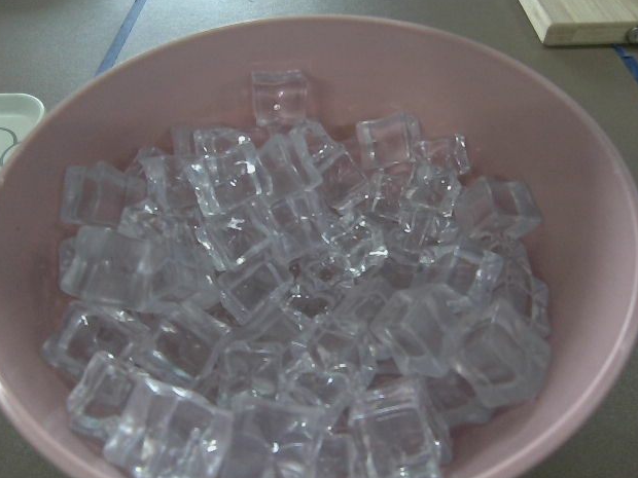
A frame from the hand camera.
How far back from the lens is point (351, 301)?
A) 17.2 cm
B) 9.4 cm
A
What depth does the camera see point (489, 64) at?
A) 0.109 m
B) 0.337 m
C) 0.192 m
C
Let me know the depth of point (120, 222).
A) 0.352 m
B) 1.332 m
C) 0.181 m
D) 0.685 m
C
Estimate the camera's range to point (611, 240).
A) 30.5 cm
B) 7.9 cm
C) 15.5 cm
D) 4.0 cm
C
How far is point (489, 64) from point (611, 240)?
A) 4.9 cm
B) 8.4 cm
B
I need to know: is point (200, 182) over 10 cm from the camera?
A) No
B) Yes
B
